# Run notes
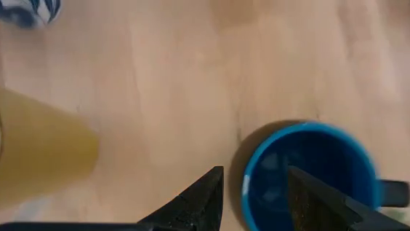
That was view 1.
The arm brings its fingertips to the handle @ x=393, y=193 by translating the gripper 0.168 m right, 0.095 m down and 0.124 m forward.
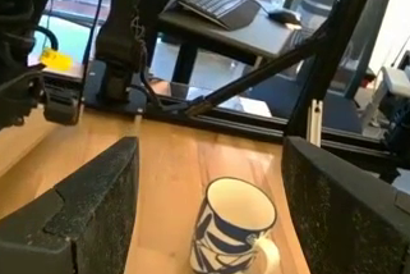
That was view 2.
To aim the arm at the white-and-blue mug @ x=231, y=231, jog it 0.054 m right and 0.250 m down.
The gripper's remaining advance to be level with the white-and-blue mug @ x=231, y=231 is 0.267 m.
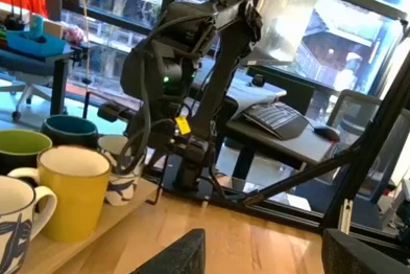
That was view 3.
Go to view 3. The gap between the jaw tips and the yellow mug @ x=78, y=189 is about 0.406 m.
